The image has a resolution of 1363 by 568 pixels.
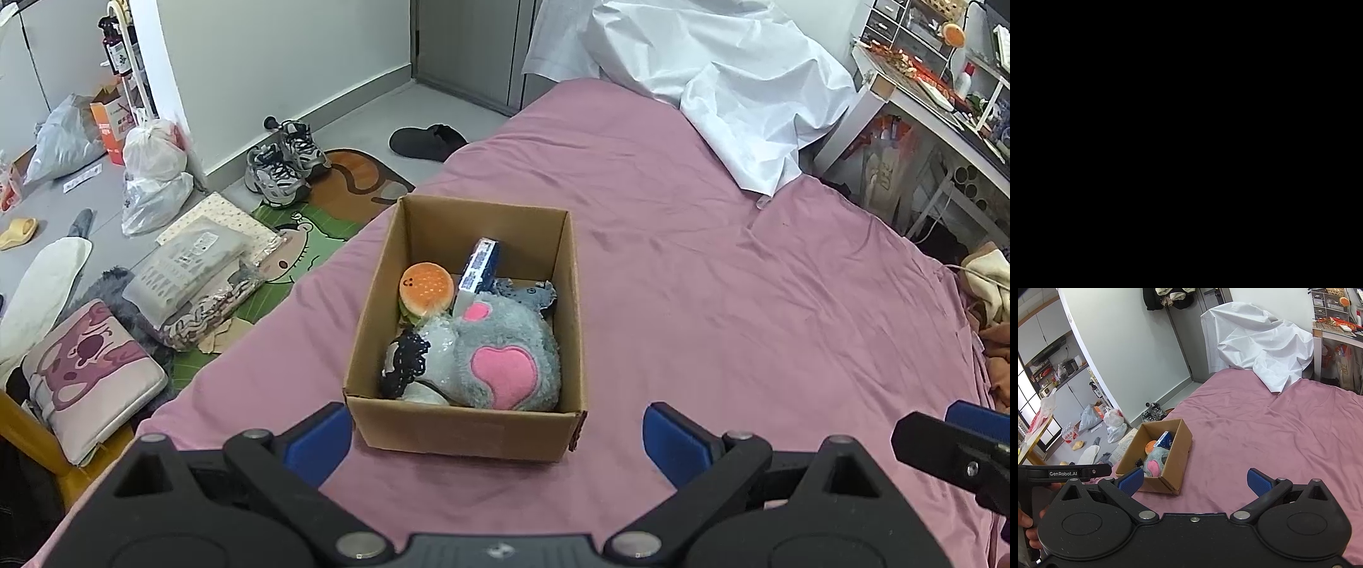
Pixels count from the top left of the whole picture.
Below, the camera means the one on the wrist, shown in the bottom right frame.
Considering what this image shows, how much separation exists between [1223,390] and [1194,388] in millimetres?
1156

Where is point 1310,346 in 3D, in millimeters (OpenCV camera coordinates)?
(530, -386, 523)

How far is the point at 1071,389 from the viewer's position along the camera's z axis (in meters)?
1.82

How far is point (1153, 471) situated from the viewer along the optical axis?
37.7 centimetres

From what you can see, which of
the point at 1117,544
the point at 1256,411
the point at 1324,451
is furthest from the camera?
the point at 1256,411

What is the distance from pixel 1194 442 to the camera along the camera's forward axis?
19.63 inches

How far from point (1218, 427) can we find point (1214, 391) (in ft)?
0.77

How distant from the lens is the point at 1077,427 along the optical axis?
1.94 metres

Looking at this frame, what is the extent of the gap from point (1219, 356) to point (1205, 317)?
258 millimetres

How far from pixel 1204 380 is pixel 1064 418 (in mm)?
2148

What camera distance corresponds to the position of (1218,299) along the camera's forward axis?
0.94 m

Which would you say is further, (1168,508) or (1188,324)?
(1188,324)

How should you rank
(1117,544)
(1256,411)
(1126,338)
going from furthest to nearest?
1. (1126,338)
2. (1256,411)
3. (1117,544)

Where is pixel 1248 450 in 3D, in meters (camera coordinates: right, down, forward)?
(0.141, 0.054, 0.408)

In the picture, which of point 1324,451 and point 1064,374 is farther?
point 1064,374

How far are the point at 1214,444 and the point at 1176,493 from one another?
0.18 meters

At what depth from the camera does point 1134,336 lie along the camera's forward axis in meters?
1.24

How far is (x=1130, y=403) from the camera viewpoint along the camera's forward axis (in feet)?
4.76

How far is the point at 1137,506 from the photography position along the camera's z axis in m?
0.06

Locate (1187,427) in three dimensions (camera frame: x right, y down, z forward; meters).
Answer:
(-0.022, -0.007, 0.466)

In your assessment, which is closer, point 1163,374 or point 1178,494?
point 1178,494

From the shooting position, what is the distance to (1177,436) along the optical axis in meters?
0.41

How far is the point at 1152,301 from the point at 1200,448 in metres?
1.39
